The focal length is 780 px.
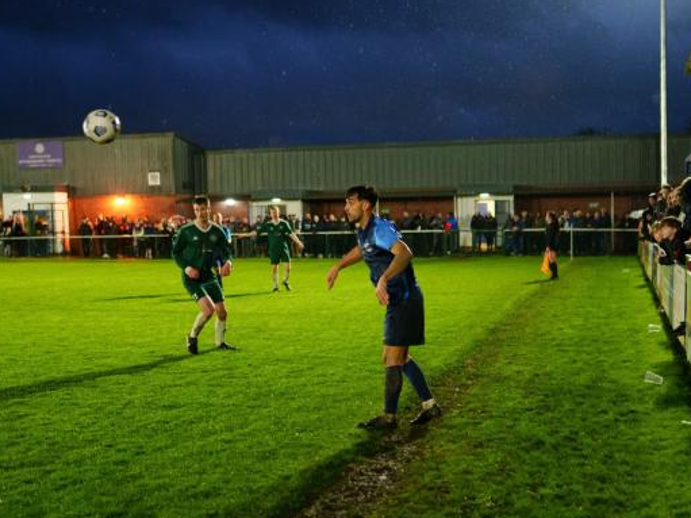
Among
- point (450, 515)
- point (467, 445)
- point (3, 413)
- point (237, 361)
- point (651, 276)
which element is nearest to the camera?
point (450, 515)

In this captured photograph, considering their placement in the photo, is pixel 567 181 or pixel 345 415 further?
pixel 567 181

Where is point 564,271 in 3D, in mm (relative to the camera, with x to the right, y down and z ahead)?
(6932, 394, 24283)

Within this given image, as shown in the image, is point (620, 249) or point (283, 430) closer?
point (283, 430)

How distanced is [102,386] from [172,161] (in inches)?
1474

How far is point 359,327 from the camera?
40.7 ft

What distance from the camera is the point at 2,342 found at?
1161cm

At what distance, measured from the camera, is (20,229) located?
39.2 m

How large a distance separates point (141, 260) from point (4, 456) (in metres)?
30.4

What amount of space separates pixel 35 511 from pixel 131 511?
0.60 m

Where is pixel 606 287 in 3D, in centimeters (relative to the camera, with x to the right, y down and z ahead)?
(631, 69, 1850)

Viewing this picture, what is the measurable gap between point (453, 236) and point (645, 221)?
17.3 meters

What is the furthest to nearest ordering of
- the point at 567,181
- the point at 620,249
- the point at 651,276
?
1. the point at 567,181
2. the point at 620,249
3. the point at 651,276

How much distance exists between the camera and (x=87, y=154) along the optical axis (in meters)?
46.3

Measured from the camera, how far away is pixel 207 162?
46.9 metres

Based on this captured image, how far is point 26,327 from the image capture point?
1321cm

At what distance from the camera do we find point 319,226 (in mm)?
36210

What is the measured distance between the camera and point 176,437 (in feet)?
20.7

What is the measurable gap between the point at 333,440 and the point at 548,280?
51.4ft

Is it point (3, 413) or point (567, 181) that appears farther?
point (567, 181)

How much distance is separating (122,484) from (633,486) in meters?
3.38

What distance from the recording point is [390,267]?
6330mm

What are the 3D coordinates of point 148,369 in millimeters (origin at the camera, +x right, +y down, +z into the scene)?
(-2364, 1337, 9355)
